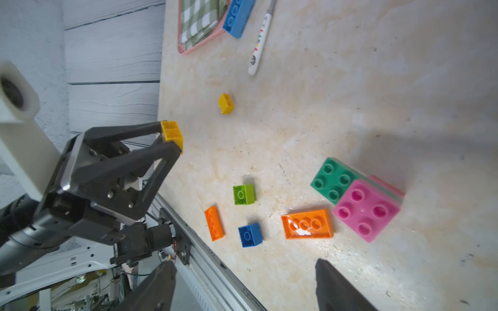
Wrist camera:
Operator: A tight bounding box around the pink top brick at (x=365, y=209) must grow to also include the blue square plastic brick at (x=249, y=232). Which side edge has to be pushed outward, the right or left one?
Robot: left
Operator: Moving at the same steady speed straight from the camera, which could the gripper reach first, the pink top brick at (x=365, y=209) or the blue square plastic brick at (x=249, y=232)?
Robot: the pink top brick
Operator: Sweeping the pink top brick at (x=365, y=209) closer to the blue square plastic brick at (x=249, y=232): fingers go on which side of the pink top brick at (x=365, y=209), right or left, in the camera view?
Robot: right
